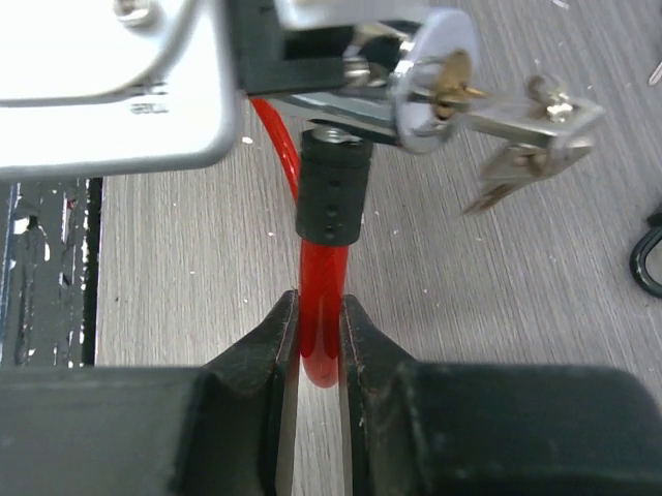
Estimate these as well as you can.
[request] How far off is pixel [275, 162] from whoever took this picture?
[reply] 11.9 inches.
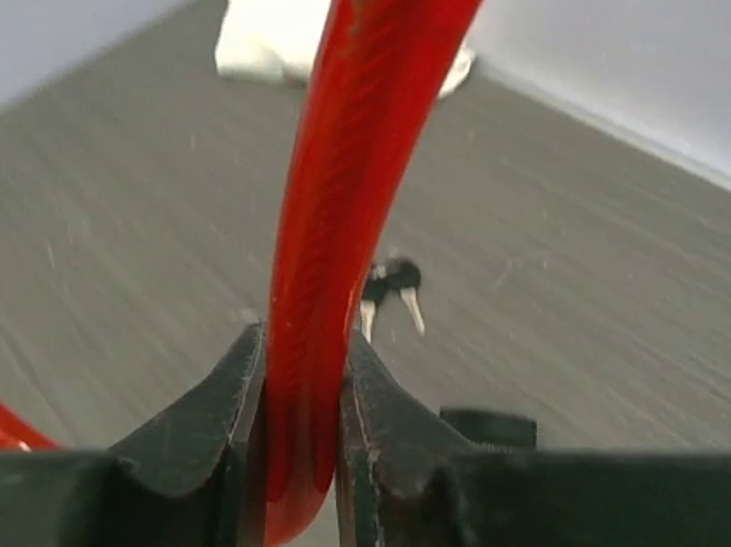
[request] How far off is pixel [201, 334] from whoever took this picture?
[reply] 19.5 inches.
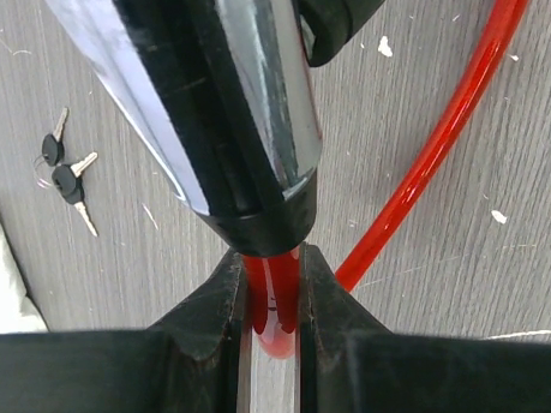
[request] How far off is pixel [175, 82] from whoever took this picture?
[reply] 2.4 inches.
